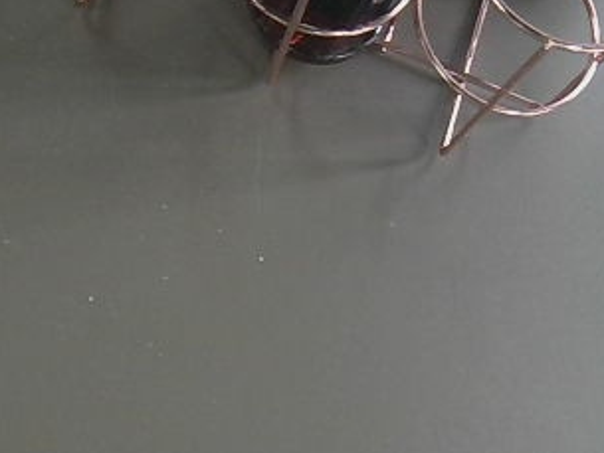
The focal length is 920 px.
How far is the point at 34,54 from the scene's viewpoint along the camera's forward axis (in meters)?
0.42

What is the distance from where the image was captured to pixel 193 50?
432 mm

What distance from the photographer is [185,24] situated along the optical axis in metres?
0.43

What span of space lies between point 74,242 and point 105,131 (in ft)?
0.17

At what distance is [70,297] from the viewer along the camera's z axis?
38.9 centimetres

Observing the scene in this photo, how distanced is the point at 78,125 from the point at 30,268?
0.07m

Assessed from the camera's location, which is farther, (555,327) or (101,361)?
(555,327)

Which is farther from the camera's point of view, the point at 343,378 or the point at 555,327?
the point at 555,327

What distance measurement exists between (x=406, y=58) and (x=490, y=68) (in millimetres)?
44

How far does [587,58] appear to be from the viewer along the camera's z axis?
477 mm

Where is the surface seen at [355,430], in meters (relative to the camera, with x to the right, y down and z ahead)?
(0.023, 0.089, 0.397)

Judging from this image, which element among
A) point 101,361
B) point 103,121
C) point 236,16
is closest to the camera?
point 101,361

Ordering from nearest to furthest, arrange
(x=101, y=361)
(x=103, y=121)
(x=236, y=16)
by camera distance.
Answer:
(x=101, y=361)
(x=103, y=121)
(x=236, y=16)

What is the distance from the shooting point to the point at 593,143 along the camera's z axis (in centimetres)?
46.4

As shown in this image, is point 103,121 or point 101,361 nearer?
point 101,361

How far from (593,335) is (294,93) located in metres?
0.18

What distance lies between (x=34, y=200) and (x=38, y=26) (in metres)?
0.08

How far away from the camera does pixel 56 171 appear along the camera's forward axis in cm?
40.3

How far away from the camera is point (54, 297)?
0.39 meters

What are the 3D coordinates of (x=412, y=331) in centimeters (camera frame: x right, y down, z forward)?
(5.1, 4.8, 41.6)

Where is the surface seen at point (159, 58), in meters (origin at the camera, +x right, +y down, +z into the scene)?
(-0.063, -0.075, 0.428)

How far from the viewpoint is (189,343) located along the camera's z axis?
394 millimetres

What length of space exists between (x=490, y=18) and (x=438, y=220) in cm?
11.3
